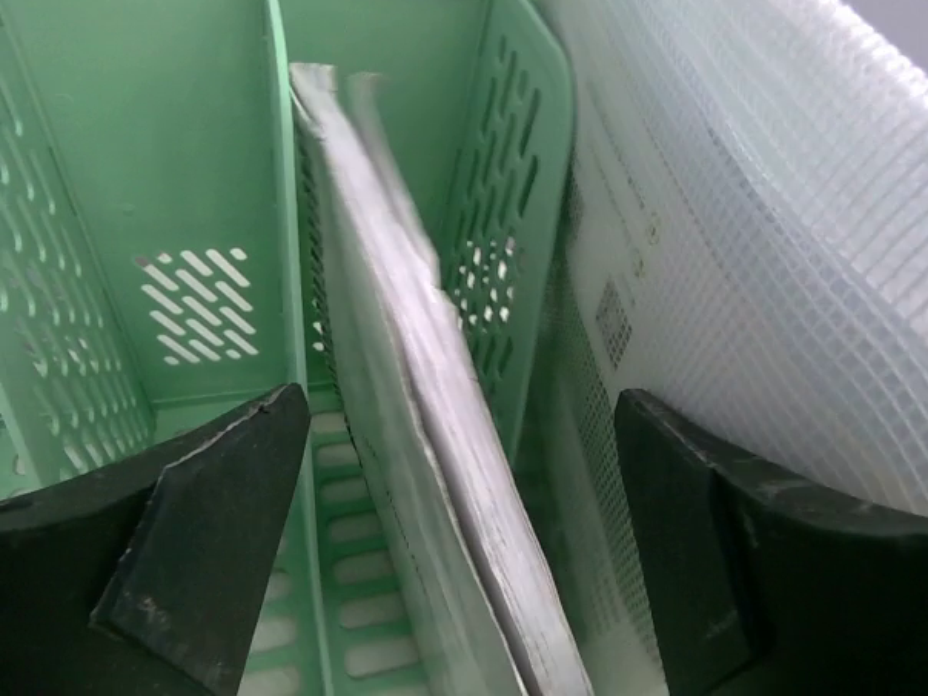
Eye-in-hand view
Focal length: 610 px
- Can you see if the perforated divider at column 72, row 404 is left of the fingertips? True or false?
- True
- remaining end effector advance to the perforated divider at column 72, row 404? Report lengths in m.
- 0.033 metres
